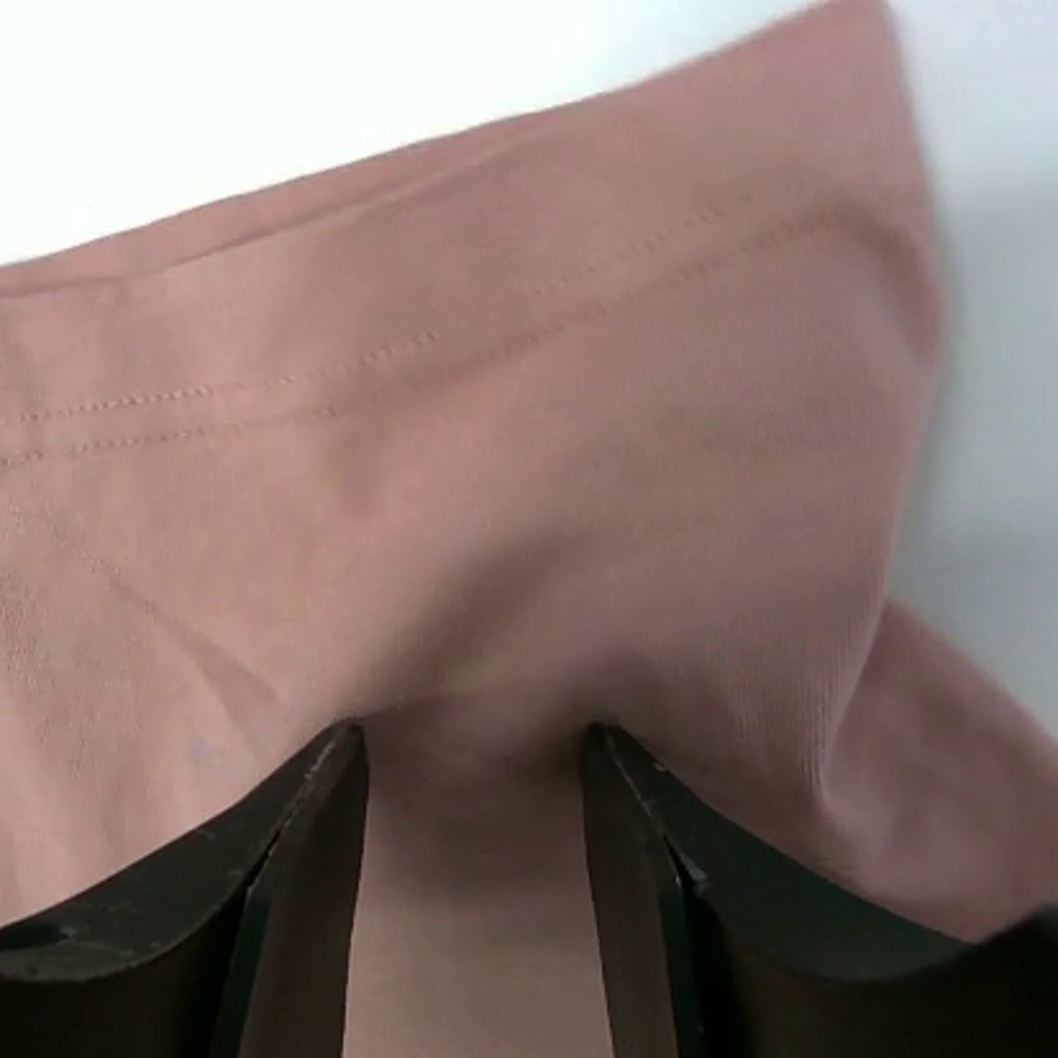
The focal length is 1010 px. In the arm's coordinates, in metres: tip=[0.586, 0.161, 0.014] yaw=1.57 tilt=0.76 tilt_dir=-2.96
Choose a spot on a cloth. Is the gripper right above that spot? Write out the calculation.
Cloth: pixel (498, 436)
Where the gripper would land: (473, 747)
Gap right in the picture ≈ 0.005 m
Gap up in the picture ≈ 0.045 m
Picture right, in the arm's axes = (cos(yaw), sin(yaw)) = (cos(1.57), sin(1.57)) = (0.001, 1.000)
Picture up, in the arm's axes = (-sin(yaw), cos(yaw)) = (-1.000, 0.001)
Move = gap right × picture right + gap up × picture up = 0.005 × (0.001, 1.000) + 0.045 × (-1.000, 0.001) = (-0.045, 0.005) m
Goal = tip + move = (0.586, 0.161) + (-0.045, 0.005) = (0.541, 0.166) m
Distance to move = √((-0.045)² + 0.005²) = 0.045 m
Lined up (within 0.02 m)? 0.045 ≥ 0.02, so no
